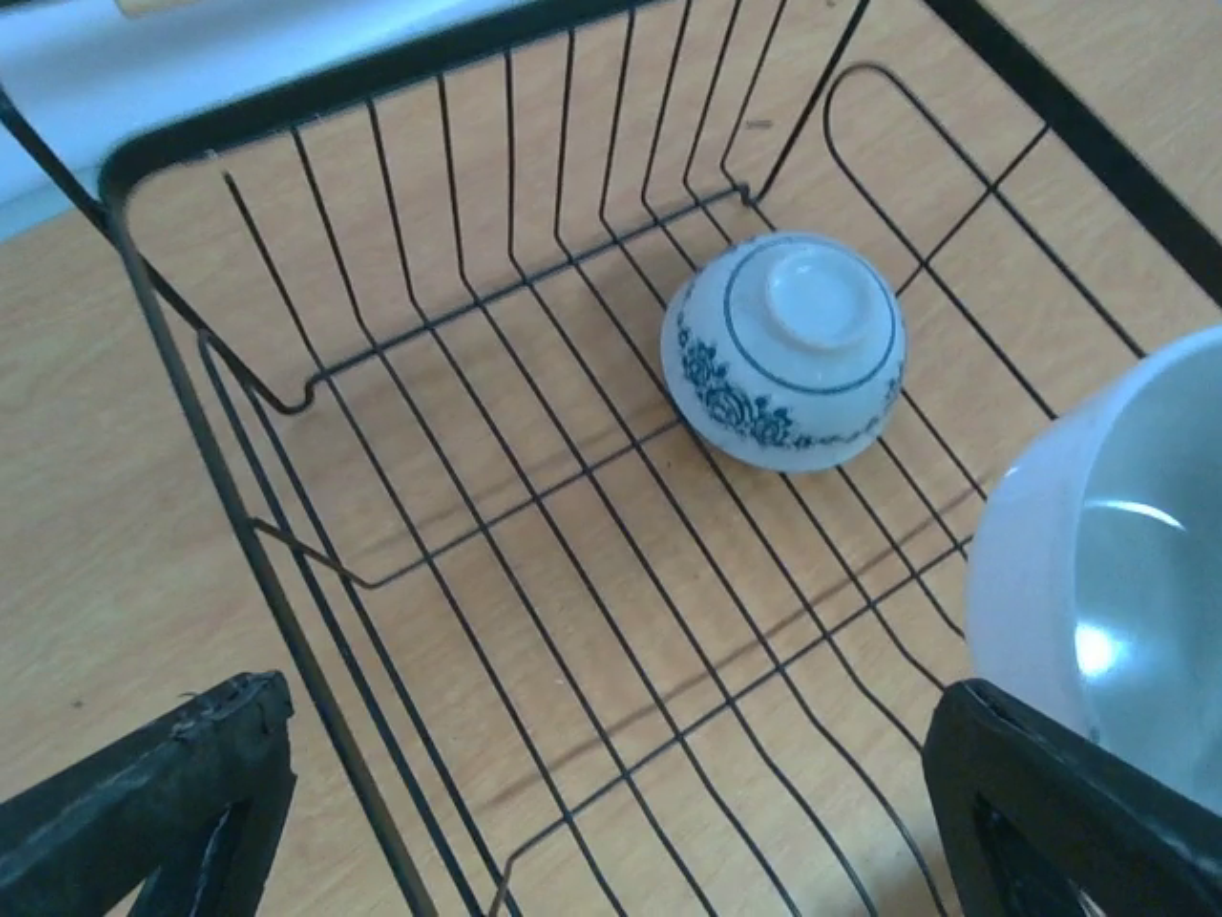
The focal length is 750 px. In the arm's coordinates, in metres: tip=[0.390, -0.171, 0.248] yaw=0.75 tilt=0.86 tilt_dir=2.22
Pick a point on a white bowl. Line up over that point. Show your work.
White bowl: pixel (783, 339)
Spot straight below the gripper: (543, 753)
Error right in the picture ≈ 0.089 m
Error up in the picture ≈ 0.160 m
Picture right, in the arm's axes = (cos(yaw), sin(yaw)) = (cos(0.75), sin(0.75)) = (0.732, 0.682)
Picture up, in the arm's axes = (-sin(yaw), cos(yaw)) = (-0.682, 0.732)
Move = error right × picture right + error up × picture up = 0.089 × (0.732, 0.682) + 0.160 × (-0.682, 0.732) = (-0.044, 0.178) m
New position = tip + move = (0.390, -0.171) + (-0.044, 0.178) = (0.346, 0.007) m
Length of the move = √((-0.044)² + 0.178²) = 0.183 m
Lined up already (within 0.02 m)? 0.183 ≥ 0.02, so no
